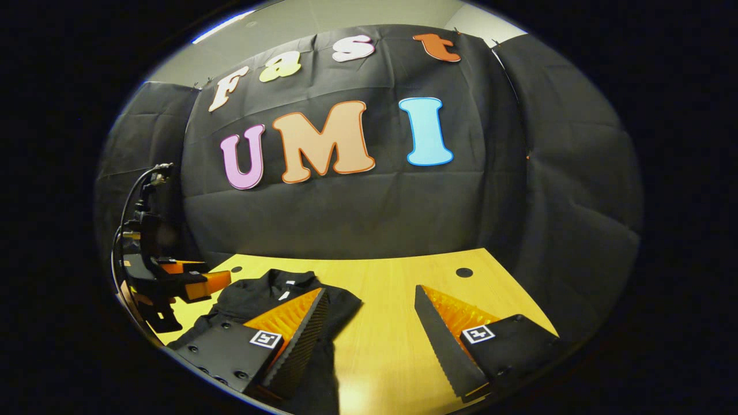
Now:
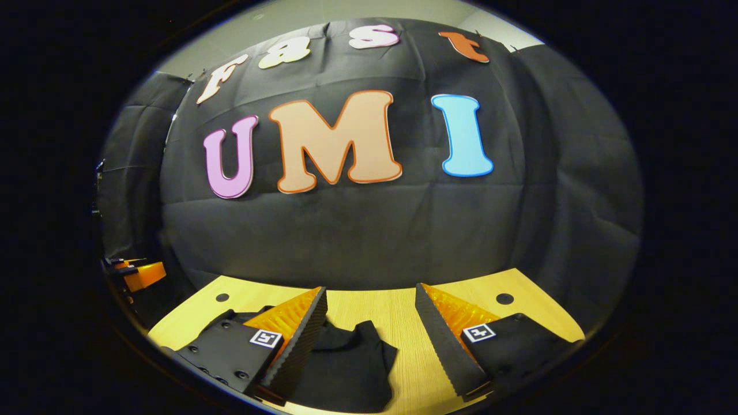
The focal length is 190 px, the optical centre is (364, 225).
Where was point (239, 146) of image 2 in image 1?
[251, 148]
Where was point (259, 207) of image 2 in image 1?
[268, 195]
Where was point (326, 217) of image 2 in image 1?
[318, 201]
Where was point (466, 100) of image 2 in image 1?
[430, 101]
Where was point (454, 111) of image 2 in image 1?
[418, 112]
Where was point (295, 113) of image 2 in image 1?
[292, 122]
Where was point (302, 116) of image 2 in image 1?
[297, 125]
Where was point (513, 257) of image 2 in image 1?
[480, 237]
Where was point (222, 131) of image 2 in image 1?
[236, 136]
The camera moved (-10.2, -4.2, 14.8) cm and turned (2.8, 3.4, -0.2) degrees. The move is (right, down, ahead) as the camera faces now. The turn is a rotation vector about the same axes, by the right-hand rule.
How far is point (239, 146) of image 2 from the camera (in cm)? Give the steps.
Match in image 1: (251, 148)
Lens distortion: too large to triangulate
Estimated depth: about 47.2 cm
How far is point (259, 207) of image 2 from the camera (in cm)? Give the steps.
Match in image 1: (268, 195)
Lens distortion: too large to triangulate
Estimated depth: about 52.6 cm
